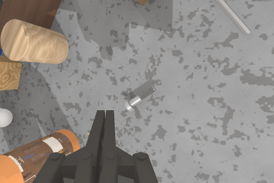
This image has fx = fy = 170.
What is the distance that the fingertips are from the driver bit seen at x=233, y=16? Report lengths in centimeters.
15.6 cm
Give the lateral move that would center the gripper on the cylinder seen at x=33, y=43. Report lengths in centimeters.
Left: 8.4 cm
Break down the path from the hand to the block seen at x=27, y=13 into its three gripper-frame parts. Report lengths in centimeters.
Left: 10.4 cm, then up: 8.1 cm, then forward: 12.0 cm
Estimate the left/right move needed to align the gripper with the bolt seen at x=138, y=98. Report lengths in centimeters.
Right: 3.3 cm
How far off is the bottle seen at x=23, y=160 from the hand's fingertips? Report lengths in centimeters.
10.7 cm
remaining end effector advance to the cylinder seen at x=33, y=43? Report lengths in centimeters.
8.0 cm
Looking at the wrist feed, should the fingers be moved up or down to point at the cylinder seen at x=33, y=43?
Up
